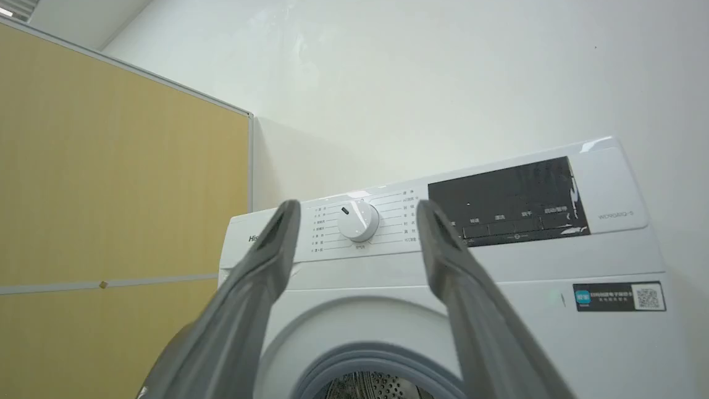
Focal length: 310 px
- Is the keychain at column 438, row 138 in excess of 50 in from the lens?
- I can't answer that: there isn't a keychain in the photo.
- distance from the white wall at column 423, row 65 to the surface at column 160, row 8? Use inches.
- 74.0 in
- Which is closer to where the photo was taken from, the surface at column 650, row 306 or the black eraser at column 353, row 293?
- I don't see the black eraser anywhere in the frame.
